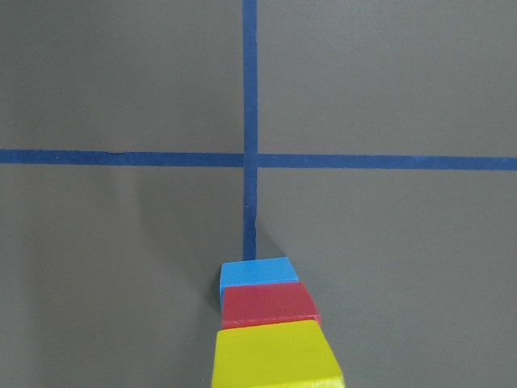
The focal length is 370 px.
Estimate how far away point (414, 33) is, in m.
0.270
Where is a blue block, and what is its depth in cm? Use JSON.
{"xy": [264, 271], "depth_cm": 25.6}
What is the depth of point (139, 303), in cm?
28.1
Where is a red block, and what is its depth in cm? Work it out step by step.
Pixel: (257, 305)
Edges: (223, 307), (313, 303)
Size in the image = √((313 - 223)² + (307 - 303)²) = 90 px
Real size ≈ 5.0 cm
Depth = focal length · real size / size in the image = 370 · 5.0 / 90 = 20.6 cm
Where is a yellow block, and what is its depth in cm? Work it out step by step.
Pixel: (289, 355)
Edges: (215, 354), (333, 354)
Size in the image = 333 - 215 = 118 px
Real size ≈ 5.1 cm
Depth = focal length · real size / size in the image = 370 · 5.1 / 118 = 16.0 cm
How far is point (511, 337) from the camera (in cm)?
30.2
